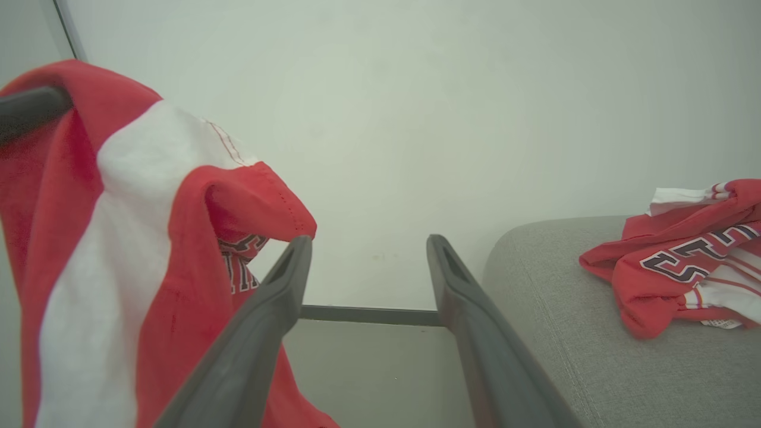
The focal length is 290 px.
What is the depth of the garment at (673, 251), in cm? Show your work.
Actual size ≈ 12.5 cm
Edge pixels: (666, 189), (681, 317)
Size in pixels = √((681 − 666)² + (317 − 189)²) = 129 px
Depth = focal length × actual size / size in pixels = 290 × 12.5 / 129 = 28.1 cm
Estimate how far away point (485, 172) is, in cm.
57.2
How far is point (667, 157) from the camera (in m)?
0.494
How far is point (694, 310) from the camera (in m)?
0.256
